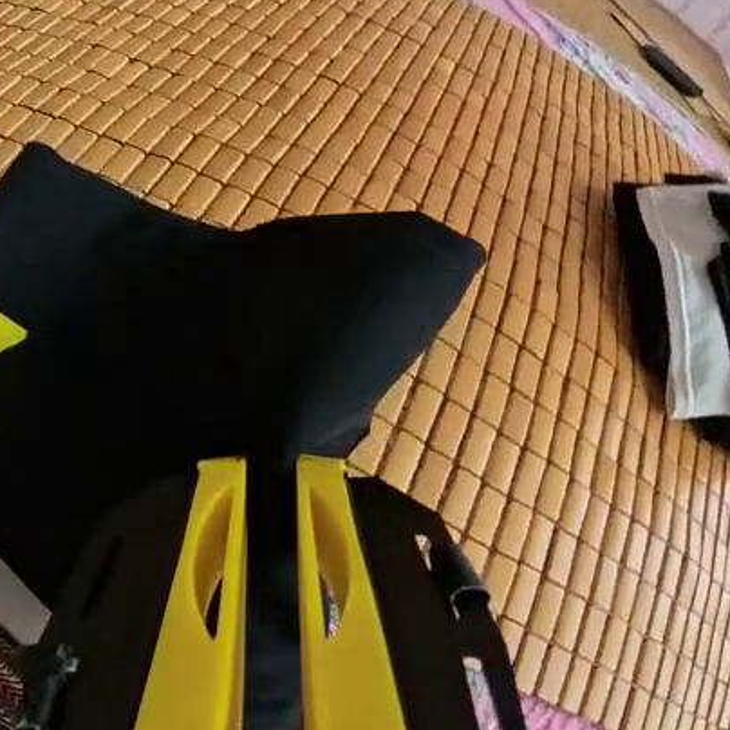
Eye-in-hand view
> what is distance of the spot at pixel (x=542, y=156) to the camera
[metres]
around 0.55 metres
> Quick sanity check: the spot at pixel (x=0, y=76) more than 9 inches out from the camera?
yes
